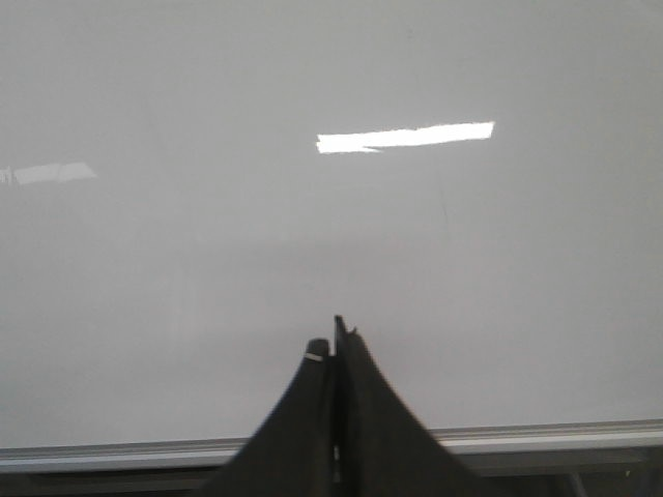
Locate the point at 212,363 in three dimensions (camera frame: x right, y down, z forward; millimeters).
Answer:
(-82, 91, 365)

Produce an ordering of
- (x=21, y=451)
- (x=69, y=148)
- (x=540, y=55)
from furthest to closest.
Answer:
1. (x=21, y=451)
2. (x=69, y=148)
3. (x=540, y=55)

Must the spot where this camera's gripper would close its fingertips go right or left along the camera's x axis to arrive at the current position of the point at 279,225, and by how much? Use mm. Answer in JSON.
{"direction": "left", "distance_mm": 36}

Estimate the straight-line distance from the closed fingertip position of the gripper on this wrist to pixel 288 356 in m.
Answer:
0.25

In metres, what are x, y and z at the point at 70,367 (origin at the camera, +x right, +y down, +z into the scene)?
(-0.187, 0.095, 0.374)

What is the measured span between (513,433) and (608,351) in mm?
85

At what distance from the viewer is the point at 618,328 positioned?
0.34 m

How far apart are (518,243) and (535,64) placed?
4.51 inches

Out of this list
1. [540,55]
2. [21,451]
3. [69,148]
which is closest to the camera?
[540,55]

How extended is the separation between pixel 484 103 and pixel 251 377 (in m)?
0.24

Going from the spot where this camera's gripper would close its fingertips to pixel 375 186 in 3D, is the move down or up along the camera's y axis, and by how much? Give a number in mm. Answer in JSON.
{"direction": "up", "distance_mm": 65}

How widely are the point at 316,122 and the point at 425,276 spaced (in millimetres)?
127

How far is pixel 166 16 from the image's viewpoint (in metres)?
0.34

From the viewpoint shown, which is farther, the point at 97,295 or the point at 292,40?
the point at 97,295

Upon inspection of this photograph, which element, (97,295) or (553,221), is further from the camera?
(97,295)

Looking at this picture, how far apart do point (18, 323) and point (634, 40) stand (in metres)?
0.46

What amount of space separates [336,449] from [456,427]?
303 millimetres

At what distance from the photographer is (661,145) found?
1.070 feet

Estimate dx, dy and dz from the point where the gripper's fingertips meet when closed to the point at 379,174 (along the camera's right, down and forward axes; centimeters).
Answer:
(3.1, -7.3, 22.3)

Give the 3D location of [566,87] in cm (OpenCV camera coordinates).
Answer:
(15.1, -9.4, 32.6)

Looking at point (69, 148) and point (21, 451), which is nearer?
point (69, 148)

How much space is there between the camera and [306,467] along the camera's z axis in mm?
66

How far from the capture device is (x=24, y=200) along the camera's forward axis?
1.178 ft

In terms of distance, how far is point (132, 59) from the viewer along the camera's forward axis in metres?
0.34

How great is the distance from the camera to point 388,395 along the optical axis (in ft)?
0.28

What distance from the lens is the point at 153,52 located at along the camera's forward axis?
0.34m

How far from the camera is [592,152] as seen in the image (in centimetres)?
32.9
